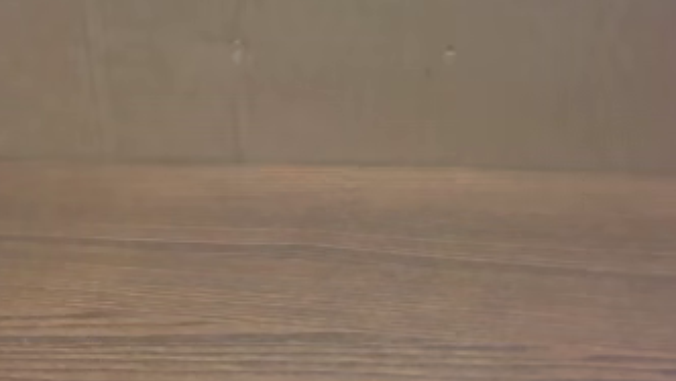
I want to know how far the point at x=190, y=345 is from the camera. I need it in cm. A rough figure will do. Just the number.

40

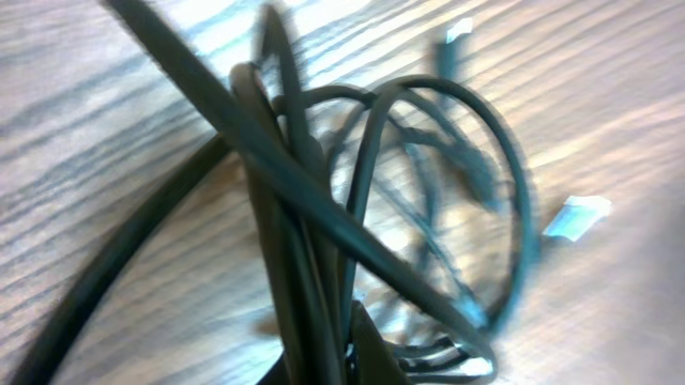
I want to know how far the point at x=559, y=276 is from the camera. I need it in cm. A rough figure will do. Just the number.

19

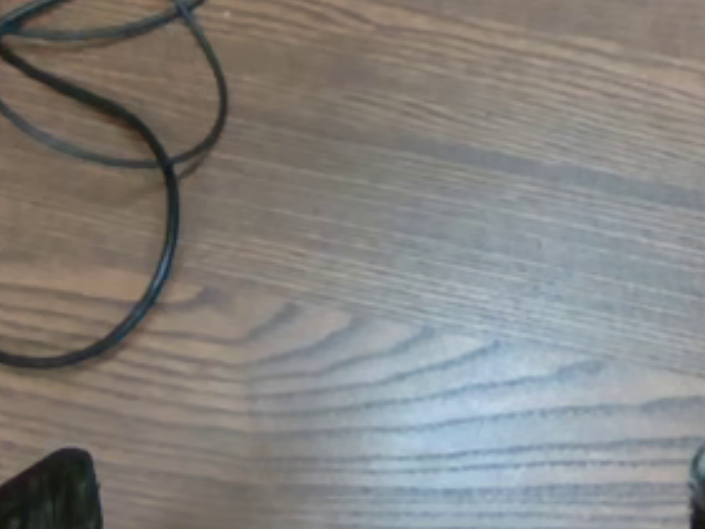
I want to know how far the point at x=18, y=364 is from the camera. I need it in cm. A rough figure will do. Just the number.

37

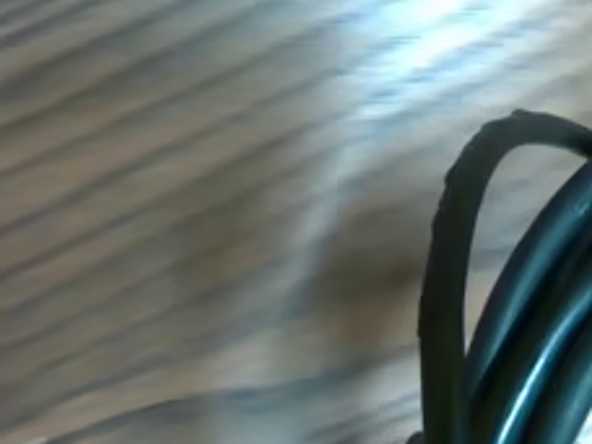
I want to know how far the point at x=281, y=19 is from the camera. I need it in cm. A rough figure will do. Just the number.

16

